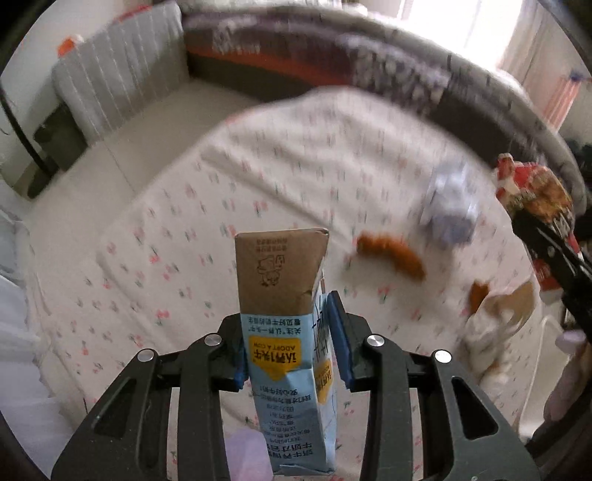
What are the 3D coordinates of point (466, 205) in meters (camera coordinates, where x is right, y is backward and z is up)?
(0.188, -0.198, 0.041)

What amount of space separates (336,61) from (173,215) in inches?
21.42

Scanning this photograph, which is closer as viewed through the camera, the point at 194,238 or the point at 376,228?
the point at 194,238

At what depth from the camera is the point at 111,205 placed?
55.4 centimetres

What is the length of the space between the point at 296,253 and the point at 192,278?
16.9cm

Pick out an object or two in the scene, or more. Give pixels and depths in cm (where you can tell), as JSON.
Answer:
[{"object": "carton", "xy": [287, 333], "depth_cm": 7.1}, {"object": "grey cushion", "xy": [118, 81]}, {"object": "orange peel", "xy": [392, 254], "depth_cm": 22.2}, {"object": "crumpled paper ball", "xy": [450, 207], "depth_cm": 20.0}, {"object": "cloth", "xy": [259, 185], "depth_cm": 25.8}]

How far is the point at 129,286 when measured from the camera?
0.194 m

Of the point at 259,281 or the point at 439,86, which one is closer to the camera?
the point at 259,281

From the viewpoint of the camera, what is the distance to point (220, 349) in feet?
0.239

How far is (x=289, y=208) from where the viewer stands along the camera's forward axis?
0.248 metres

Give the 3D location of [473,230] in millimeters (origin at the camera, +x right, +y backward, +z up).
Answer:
(209, -209, 14)

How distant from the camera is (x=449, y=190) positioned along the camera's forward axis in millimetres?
204

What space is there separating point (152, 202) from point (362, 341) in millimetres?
274

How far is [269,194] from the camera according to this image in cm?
25.4

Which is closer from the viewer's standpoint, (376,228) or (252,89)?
(376,228)

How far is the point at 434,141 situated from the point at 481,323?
12.44 inches

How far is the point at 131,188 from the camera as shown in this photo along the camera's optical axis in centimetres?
58.5

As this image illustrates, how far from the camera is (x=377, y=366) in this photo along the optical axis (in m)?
0.065
